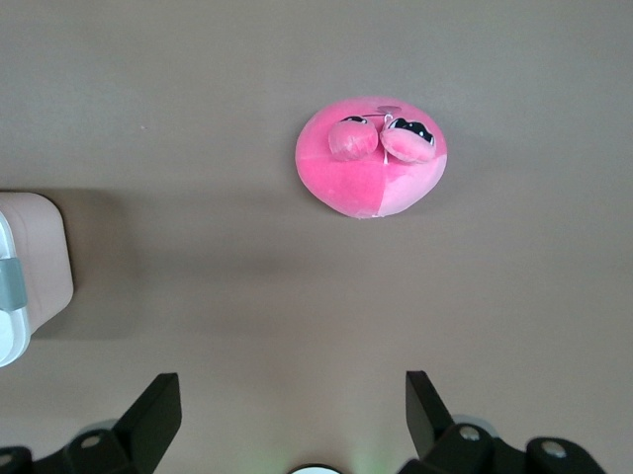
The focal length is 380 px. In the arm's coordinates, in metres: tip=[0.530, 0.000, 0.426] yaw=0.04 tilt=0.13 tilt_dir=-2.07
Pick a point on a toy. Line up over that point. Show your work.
Toy: at (370, 157)
Going straight down, the gripper lands at: (327, 214)
Gap right in the image ≈ 0.051 m
Gap up in the image ≈ 0.086 m
Image right, in the arm's axes = (cos(yaw), sin(yaw)) = (cos(0.04), sin(0.04)) = (0.999, 0.040)
Image up, in the arm's axes = (-sin(yaw), cos(yaw)) = (-0.040, 0.999)
Move = gap right * image right + gap up * image up = 0.051 * (0.999, 0.040) + 0.086 * (-0.040, 0.999) = (0.048, 0.088) m
Goal = tip + move = (0.530, 0.000) + (0.048, 0.088) = (0.578, 0.088) m
Length of the move = sqrt(0.048^2 + 0.088^2) = 0.100 m
Lined up before moving (within 0.02 m)? 0.100 >= 0.02, so no
